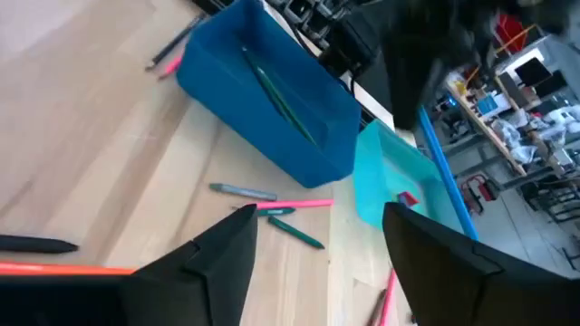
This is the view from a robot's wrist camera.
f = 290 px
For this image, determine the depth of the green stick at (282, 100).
The z-distance from the camera to the green stick at (282, 100) is 0.470 m.

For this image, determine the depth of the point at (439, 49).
The z-distance from the camera to the point at (439, 49) is 0.204 m.

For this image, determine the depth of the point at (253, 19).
The z-distance from the camera to the point at (253, 19) is 0.447 m.

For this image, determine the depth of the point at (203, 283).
The z-distance from the camera to the point at (203, 283) is 0.058 m.

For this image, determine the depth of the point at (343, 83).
The z-distance from the camera to the point at (343, 83) is 0.536 m.

